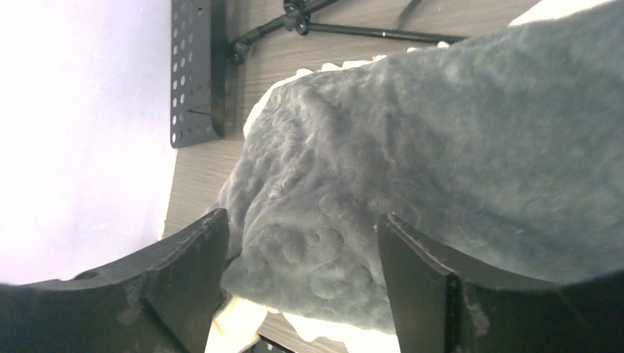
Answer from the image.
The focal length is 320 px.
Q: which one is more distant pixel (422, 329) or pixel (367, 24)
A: Pixel (367, 24).
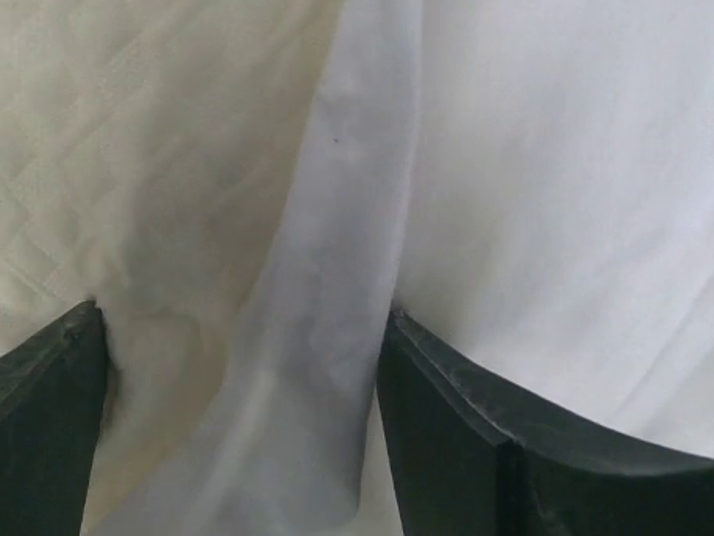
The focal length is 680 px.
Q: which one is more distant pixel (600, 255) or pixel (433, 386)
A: Pixel (600, 255).
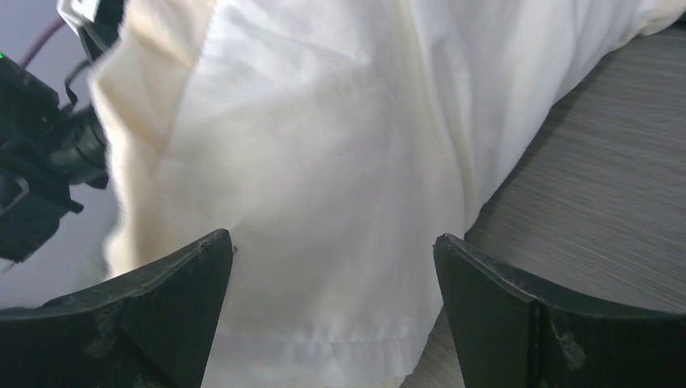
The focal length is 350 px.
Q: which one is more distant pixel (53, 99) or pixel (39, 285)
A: Pixel (39, 285).
